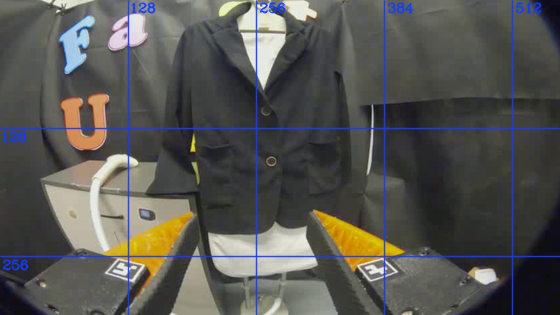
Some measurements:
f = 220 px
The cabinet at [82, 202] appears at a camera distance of 41.6 centimetres.
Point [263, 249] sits 51.9 centimetres from the camera.
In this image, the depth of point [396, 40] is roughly 69.7 centimetres.
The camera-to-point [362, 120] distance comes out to 109.5 centimetres.
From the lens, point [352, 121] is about 107.8 centimetres away.
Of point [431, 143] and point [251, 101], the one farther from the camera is point [431, 143].
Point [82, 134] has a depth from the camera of 71.3 centimetres.
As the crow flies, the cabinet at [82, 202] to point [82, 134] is 54.6 centimetres.
